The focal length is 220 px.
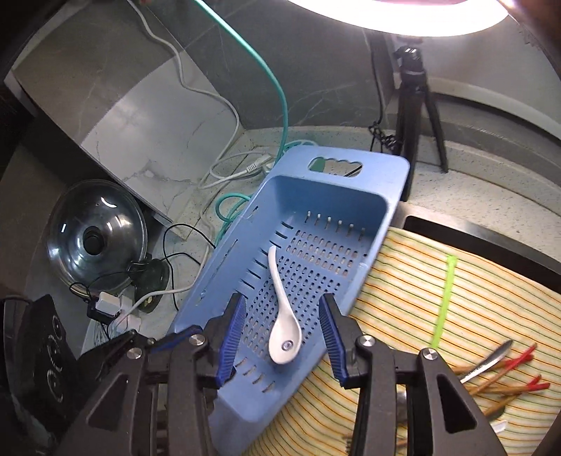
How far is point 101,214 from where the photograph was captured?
412 mm

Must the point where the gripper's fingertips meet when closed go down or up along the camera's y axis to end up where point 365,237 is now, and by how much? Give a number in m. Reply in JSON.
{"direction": "up", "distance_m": 0.044}

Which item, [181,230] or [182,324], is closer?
[182,324]

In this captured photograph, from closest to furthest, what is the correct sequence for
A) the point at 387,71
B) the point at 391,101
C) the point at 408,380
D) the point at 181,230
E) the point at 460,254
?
the point at 408,380 < the point at 460,254 < the point at 387,71 < the point at 391,101 < the point at 181,230

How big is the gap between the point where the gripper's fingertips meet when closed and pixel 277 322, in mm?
139

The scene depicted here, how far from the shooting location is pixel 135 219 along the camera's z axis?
0.483m

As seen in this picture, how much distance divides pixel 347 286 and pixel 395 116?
0.271m

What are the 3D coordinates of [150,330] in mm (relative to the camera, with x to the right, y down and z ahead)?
(-289, 193, 385)

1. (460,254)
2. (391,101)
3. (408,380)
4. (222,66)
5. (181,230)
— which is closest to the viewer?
(408,380)

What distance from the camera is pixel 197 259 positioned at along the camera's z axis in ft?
1.353

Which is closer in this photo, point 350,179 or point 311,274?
point 350,179

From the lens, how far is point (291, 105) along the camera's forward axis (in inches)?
14.15

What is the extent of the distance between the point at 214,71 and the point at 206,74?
0.026 metres

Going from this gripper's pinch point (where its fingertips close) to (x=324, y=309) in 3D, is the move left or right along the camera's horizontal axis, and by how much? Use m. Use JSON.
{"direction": "right", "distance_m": 0.021}

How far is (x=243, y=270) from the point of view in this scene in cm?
30.7

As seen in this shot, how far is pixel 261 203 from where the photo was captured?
0.299m

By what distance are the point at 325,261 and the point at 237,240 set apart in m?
0.121

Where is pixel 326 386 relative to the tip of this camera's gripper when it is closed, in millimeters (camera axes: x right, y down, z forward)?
(44, 108, 52)

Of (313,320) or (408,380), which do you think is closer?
(408,380)

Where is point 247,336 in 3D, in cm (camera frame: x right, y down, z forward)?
(-4.7, 12.9, 27.7)

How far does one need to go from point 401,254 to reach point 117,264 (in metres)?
0.609

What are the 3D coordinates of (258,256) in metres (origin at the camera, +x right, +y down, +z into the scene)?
(-0.034, 0.019, 0.319)

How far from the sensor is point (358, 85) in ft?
0.814

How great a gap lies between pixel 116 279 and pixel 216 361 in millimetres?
563

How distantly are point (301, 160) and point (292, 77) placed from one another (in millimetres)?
173

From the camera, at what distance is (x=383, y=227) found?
0.611 feet

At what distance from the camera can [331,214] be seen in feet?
0.960
